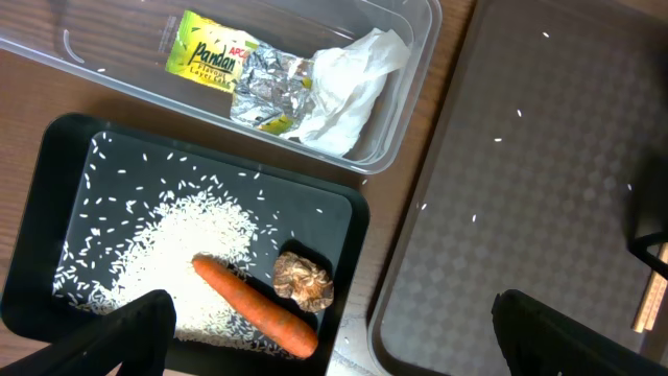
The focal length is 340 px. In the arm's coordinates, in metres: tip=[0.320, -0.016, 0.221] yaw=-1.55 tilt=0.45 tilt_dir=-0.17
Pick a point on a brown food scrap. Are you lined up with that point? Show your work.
Brown food scrap: at (303, 282)
Going straight down, the gripper lands at: (314, 219)
Offset right in the picture ~ -0.010 m
Offset up in the picture ~ -0.054 m
Picture right, in the arm's axes = (cos(yaw), sin(yaw)) = (cos(-1.55), sin(-1.55)) = (0.021, -1.000)
Picture up, in the arm's axes = (-sin(yaw), cos(yaw)) = (1.000, 0.021)
Move = offset right * picture right + offset up * picture up = -0.010 * (0.021, -1.000) + (-0.054) * (1.000, 0.021) = (-0.054, 0.009) m
New position = tip + move = (0.320, -0.016) + (-0.054, 0.009) = (0.266, -0.007) m
Length of the move = sqrt((-0.054)**2 + 0.009**2) = 0.055 m
Lined up (within 0.02 m)? 0.055 >= 0.02, so no
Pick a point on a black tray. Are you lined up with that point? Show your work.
Black tray: at (40, 318)
Going straight down, the gripper lands at: (314, 219)
Offset right in the picture ~ -0.239 m
Offset up in the picture ~ -0.084 m
Picture right, in the arm's axes = (cos(yaw), sin(yaw)) = (cos(-1.55), sin(-1.55)) = (0.021, -1.000)
Picture up, in the arm's axes = (-sin(yaw), cos(yaw)) = (1.000, 0.021)
Move = offset right * picture right + offset up * picture up = -0.239 * (0.021, -1.000) + (-0.084) * (1.000, 0.021) = (-0.089, 0.237) m
New position = tip + move = (0.320, -0.016) + (-0.089, 0.237) = (0.231, 0.221) m
Length of the move = sqrt((-0.089)**2 + 0.237**2) = 0.253 m
Lined up (within 0.02 m)? 0.253 >= 0.02, so no
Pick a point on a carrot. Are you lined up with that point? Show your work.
Carrot: at (277, 323)
Going straight down, the gripper lands at: (314, 219)
Offset right in the picture ~ -0.034 m
Offset up in the picture ~ -0.089 m
Picture right, in the arm's axes = (cos(yaw), sin(yaw)) = (cos(-1.55), sin(-1.55)) = (0.021, -1.000)
Picture up, in the arm's axes = (-sin(yaw), cos(yaw)) = (1.000, 0.021)
Move = offset right * picture right + offset up * picture up = -0.034 * (0.021, -1.000) + (-0.089) * (1.000, 0.021) = (-0.090, 0.032) m
New position = tip + move = (0.320, -0.016) + (-0.090, 0.032) = (0.230, 0.016) m
Length of the move = sqrt((-0.090)**2 + 0.032**2) = 0.096 m
Lined up (within 0.02 m)? 0.096 >= 0.02, so no
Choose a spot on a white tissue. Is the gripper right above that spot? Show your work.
White tissue: at (351, 68)
Going straight down, the gripper lands at: (314, 219)
Offset right in the picture ~ 0.029 m
Offset up in the picture ~ 0.130 m
Picture right, in the arm's axes = (cos(yaw), sin(yaw)) = (cos(-1.55), sin(-1.55)) = (0.021, -1.000)
Picture up, in the arm's axes = (-sin(yaw), cos(yaw)) = (1.000, 0.021)
Move = offset right * picture right + offset up * picture up = 0.029 * (0.021, -1.000) + 0.130 * (1.000, 0.021) = (0.131, -0.026) m
New position = tip + move = (0.320, -0.016) + (0.131, -0.026) = (0.451, -0.042) m
Length of the move = sqrt(0.131**2 + (-0.026)**2) = 0.134 m
Lined up (within 0.02 m)? 0.134 >= 0.02, so no
